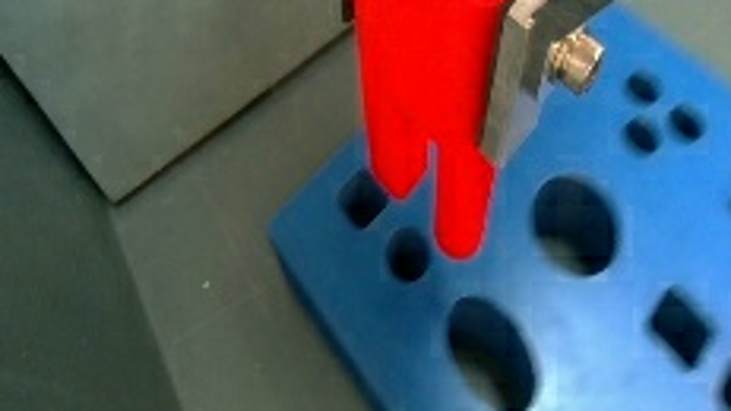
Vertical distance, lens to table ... 263 mm.
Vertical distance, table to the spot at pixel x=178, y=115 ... 18 mm.
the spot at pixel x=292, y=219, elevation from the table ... 47 mm.
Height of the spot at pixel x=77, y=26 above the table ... 65 mm.
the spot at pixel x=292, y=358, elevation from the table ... 0 mm.
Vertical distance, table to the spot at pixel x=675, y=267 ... 47 mm.
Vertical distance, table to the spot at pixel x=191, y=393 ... 0 mm.
